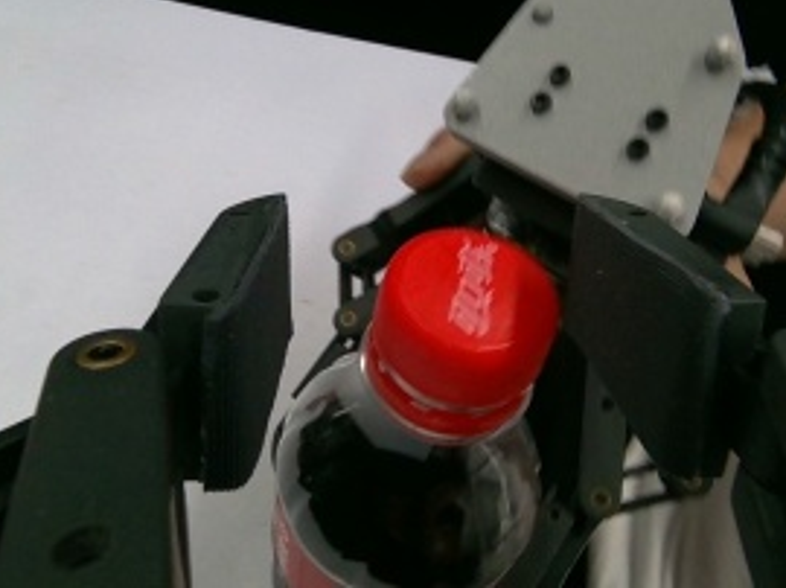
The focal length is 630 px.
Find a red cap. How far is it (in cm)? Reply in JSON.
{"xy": [464, 315], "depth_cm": 9.2}
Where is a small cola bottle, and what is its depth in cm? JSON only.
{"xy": [406, 452], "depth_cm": 11.8}
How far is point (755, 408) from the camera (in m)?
0.071
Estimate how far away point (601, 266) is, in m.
0.094
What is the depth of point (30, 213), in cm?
36.6
